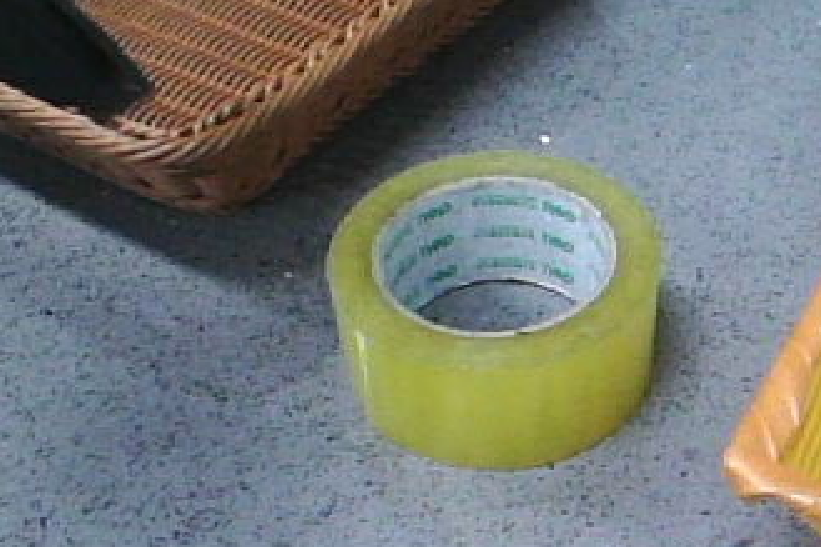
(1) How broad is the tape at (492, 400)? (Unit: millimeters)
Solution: 102 millimeters.
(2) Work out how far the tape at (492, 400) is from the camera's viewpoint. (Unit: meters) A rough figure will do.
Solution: 0.38 meters.
